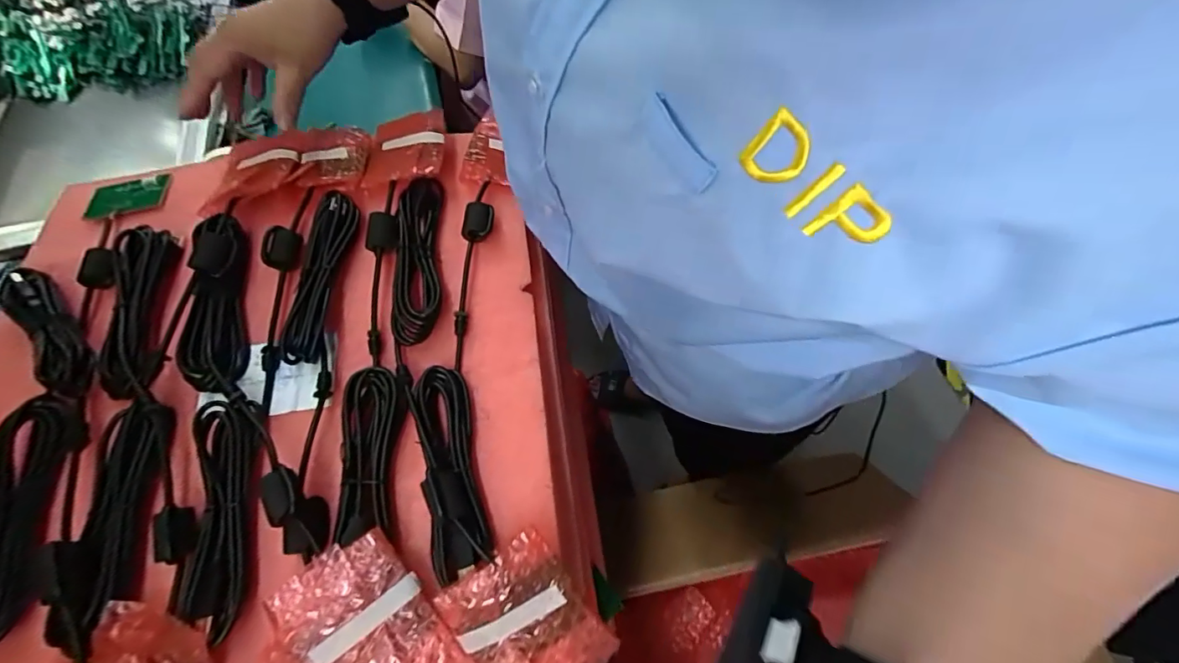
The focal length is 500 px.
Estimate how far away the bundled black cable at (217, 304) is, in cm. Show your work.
Endpoints: (232, 216), (207, 392)
Actual size: about 13.8 cm
Apparent size = sqrt((232 - 207)^2 + (392 - 216)^2) = 178 px
Depth = focal length * actual size / apparent size = 500 * 13.8 / 178 = 38.8 cm
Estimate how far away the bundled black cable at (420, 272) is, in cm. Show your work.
Endpoints: (421, 176), (414, 344)
Actual size: about 13.9 cm
Apparent size = sqrt((421 - 414)^2 + (344 - 176)^2) = 168 px
Depth = focal length * actual size / apparent size = 500 * 13.9 / 168 = 41.4 cm
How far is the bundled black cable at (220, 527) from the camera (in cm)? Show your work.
Endpoints: (243, 400), (211, 646)
Actual size: about 15.7 cm
Apparent size = sqrt((243 - 211)^2 + (646 - 400)^2) = 248 px
Depth = focal length * actual size / apparent size = 500 * 15.7 / 248 = 31.7 cm
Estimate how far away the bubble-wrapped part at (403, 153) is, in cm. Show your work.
Endpoints: (370, 152), (444, 152)
Actual size: about 6.9 cm
Apparent size = 444 - 370 = 74 px
Depth = focal length * actual size / apparent size = 500 * 6.9 / 74 = 46.6 cm
